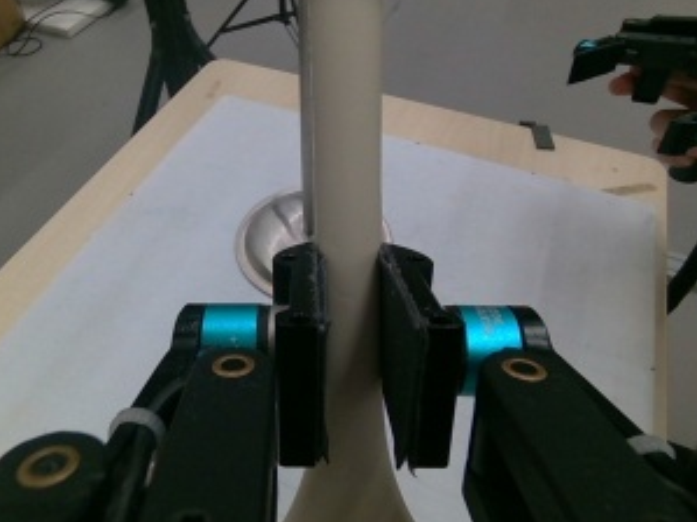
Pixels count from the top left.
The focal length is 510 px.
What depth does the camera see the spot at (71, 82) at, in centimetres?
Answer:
173.3 cm
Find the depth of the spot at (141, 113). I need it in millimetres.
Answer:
1397 mm
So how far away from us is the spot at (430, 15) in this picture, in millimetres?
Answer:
2031 mm
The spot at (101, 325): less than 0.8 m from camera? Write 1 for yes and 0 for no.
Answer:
1
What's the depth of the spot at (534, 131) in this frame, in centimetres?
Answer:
63.2 cm
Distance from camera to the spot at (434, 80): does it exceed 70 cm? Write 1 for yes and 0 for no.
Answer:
1
